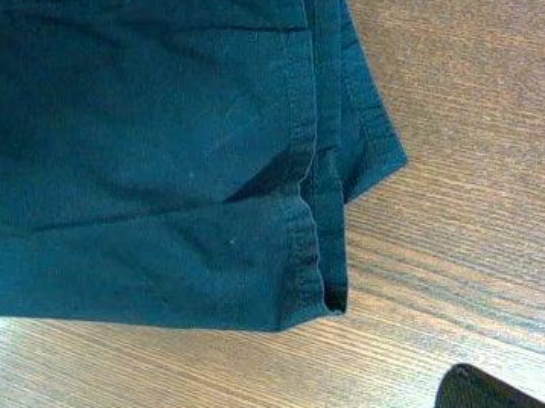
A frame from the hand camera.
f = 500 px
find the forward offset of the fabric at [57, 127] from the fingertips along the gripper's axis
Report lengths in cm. 20.7 centimetres.
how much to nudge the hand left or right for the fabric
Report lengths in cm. 8.8 centimetres to the left.
